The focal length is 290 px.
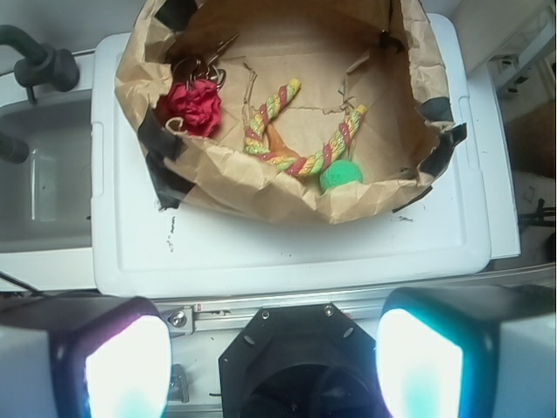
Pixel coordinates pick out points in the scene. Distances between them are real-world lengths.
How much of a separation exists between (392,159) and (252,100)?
16.8 cm

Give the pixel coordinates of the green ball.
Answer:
(341, 176)

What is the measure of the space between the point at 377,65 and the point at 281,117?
0.415ft

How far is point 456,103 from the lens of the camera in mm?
338

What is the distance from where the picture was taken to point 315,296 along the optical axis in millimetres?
324

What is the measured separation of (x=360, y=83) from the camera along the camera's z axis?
323mm

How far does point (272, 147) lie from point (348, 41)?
0.156 m

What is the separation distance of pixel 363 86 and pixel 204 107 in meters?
0.181

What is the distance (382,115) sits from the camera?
1.035 feet

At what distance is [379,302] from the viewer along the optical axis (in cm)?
32.0

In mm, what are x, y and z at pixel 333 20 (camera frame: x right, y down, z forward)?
(78, -217, 311)

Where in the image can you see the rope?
(300, 161)

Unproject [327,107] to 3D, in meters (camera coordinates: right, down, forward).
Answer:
(0.071, -0.120, 0.322)

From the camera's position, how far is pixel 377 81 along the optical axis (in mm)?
320

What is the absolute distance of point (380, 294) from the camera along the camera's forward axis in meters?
0.322

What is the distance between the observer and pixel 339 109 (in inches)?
12.67

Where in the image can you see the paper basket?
[218,188]
